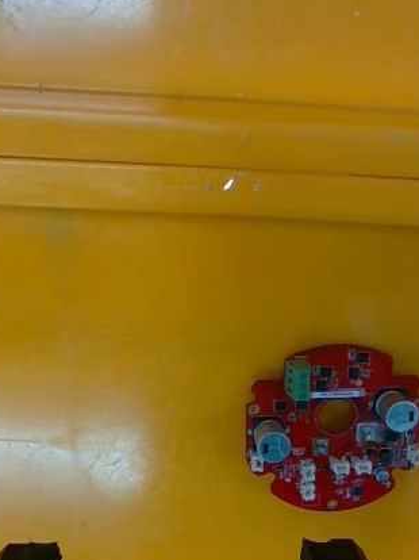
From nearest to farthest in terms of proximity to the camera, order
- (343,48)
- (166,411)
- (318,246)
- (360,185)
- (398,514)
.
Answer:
1. (360,185)
2. (343,48)
3. (318,246)
4. (166,411)
5. (398,514)

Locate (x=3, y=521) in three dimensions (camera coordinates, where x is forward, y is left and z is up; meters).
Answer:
(0.288, 0.117, -0.137)

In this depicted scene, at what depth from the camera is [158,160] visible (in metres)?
0.169

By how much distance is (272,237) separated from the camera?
0.243m

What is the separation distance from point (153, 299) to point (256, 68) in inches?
4.30

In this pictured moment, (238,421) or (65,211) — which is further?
(238,421)

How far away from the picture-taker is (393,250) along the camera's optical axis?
249mm

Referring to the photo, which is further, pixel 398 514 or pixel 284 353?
pixel 398 514

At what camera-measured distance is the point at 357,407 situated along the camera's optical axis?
0.268m

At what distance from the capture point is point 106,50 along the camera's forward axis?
21.5 centimetres

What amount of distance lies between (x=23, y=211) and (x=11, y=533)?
0.188 m

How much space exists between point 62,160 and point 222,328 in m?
0.119

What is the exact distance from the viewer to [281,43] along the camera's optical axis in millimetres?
219

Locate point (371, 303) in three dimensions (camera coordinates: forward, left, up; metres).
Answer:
(0.256, -0.077, -0.012)

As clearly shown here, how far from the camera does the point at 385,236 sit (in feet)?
0.808

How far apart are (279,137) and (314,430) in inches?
6.27

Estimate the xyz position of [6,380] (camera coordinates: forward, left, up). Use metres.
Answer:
(0.259, 0.102, -0.051)

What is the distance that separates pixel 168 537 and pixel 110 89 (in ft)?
0.785

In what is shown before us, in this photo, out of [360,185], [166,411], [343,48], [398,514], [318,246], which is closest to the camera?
[360,185]

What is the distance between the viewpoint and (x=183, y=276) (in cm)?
24.7

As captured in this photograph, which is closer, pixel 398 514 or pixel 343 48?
pixel 343 48

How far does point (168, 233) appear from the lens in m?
0.240

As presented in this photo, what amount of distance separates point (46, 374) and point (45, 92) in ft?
0.429
